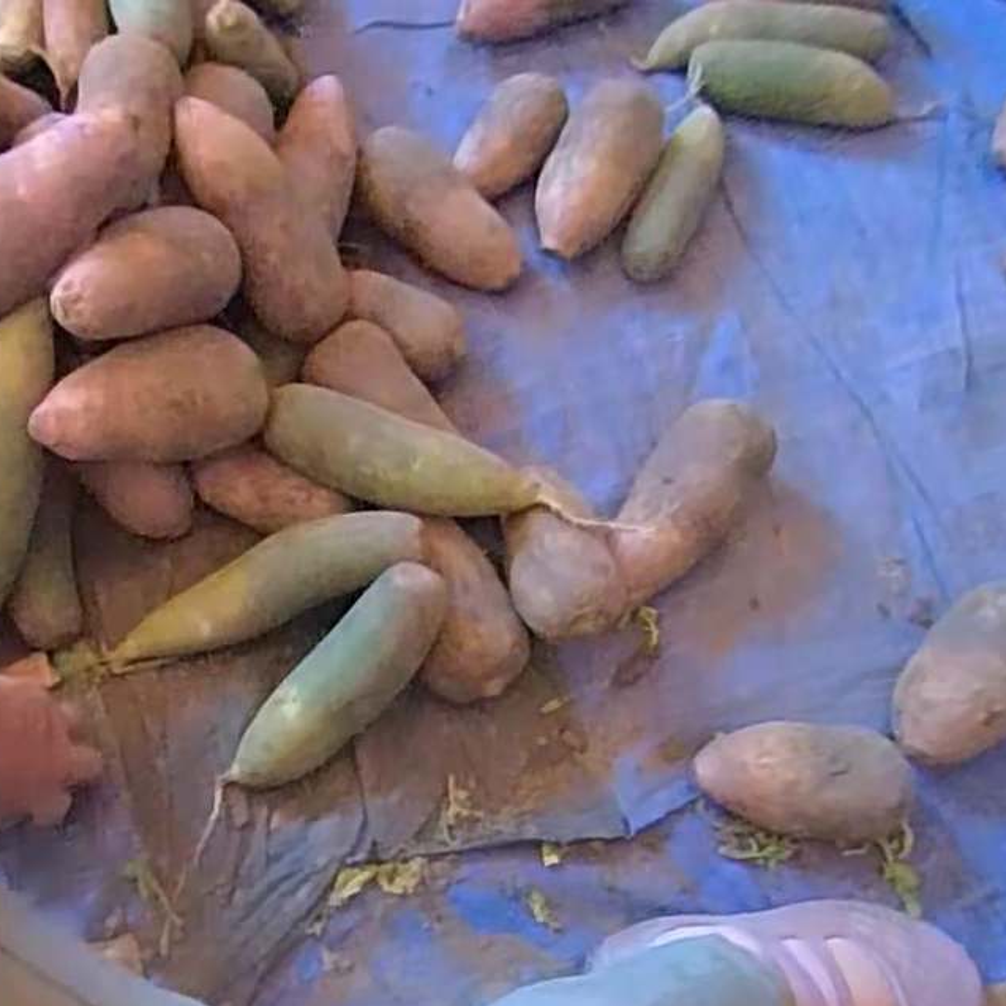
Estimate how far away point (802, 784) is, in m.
0.62
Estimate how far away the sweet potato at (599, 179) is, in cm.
81.3
